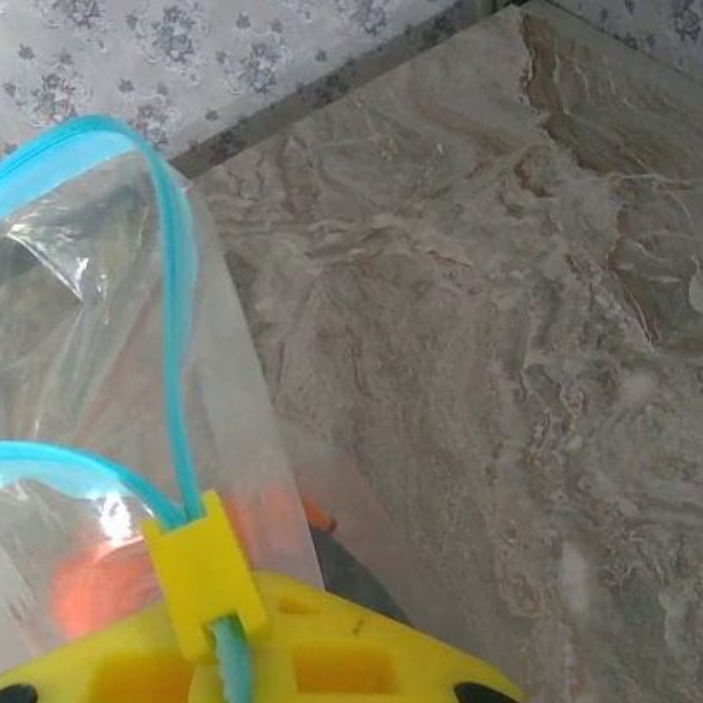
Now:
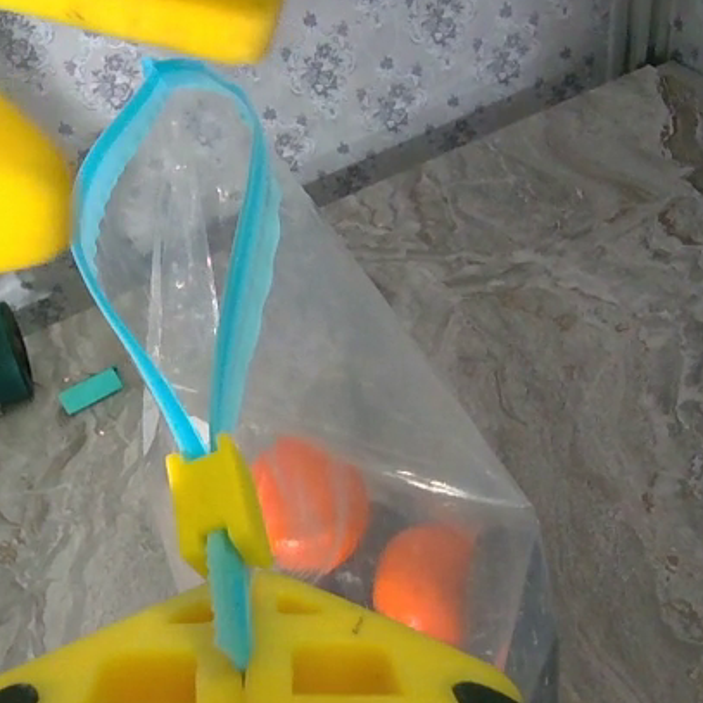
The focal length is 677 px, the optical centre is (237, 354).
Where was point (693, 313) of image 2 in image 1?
[542, 270]
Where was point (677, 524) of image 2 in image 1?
[517, 495]
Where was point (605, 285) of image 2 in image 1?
[460, 247]
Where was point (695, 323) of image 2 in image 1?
[543, 281]
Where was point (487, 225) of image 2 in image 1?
[350, 189]
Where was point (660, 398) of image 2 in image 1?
[507, 363]
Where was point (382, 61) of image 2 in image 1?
[238, 20]
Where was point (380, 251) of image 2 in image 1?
[246, 224]
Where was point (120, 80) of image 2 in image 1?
out of view
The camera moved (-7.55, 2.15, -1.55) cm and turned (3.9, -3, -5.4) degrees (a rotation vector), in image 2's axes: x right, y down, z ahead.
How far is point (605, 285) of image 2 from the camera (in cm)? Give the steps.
Same point in image 1: (460, 247)
Lens distortion: small
Without the rotation = (460, 247) rotated by (-3.9, 3, 5.4) degrees = (505, 315)
Disparity in x = 505 - 605 = -100 px
Pixels from centre = 505 - 237 = 268 px
Depth = (focal length * move right - pixels from centre * move ahead) / disparity = (677 * (-7.55) - 268 * (-1.55)) / (-100) = (-5111.35 - (-415.4)) / (-100) = -4695.95 / (-100) = 47.0 cm
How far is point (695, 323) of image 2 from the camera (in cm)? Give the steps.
Same point in image 1: (543, 281)
Lens distortion: small
Without the rotation = (543, 281) rotated by (-3.9, 3, 5.4) degrees = (589, 357)
Disparity in x = 589 - 695 = -106 px
Pixels from centre = 589 - 237 = 352 px
Depth = (focal length * move right - pixels from centre * move ahead) / disparity = (677 * (-7.55) - 352 * (-1.55)) / (-106) = (-5111.35 - (-545.6)) / (-106) = -4565.75 / (-106) = 43.1 cm
